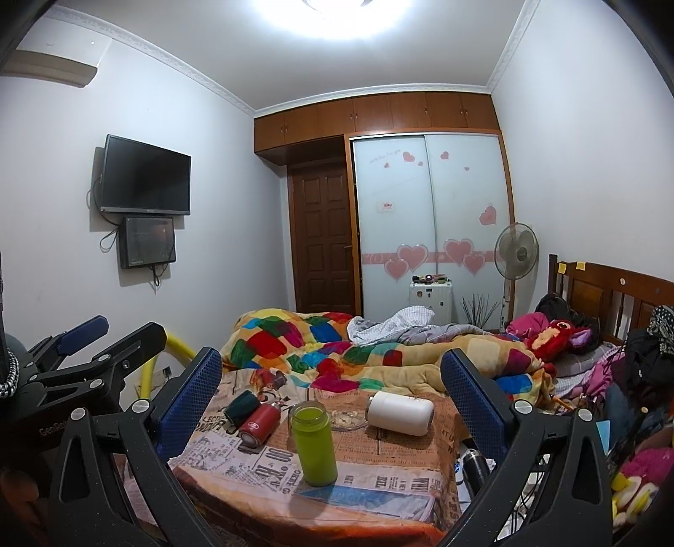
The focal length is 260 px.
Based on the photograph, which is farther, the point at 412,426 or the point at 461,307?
the point at 461,307

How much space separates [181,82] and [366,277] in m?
2.387

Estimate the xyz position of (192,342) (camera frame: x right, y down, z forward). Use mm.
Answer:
(-987, 464, 1660)

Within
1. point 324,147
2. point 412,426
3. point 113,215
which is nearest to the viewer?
point 412,426

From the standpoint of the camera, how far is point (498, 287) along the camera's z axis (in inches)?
80.37

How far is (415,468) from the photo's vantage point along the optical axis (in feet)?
1.245

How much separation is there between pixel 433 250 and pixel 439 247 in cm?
5.7

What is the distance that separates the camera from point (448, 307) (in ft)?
6.299

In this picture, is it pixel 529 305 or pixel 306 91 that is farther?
pixel 306 91

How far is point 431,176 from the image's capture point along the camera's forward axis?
212.0cm

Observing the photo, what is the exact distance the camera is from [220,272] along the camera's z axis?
6.720 ft

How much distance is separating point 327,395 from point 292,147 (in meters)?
2.477

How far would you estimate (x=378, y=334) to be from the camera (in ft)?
4.140

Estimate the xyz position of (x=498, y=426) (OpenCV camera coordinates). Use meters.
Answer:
(0.062, 0.054, 0.069)

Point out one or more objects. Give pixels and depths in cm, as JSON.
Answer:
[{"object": "dark green cup", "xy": [241, 407], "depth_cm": 55.4}, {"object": "red cup", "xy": [258, 424], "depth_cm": 49.2}, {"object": "white cup", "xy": [400, 411], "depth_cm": 47.2}]

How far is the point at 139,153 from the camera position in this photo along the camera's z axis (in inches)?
42.78

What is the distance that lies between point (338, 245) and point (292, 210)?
0.734 meters

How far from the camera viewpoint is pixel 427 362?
2.868 feet
